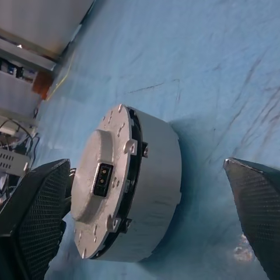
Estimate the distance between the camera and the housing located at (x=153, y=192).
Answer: about 10.8 centimeters
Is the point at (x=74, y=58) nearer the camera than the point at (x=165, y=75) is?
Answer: no
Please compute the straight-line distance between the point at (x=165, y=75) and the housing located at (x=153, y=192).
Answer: about 11.8 centimeters
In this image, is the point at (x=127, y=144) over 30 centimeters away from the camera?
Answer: no
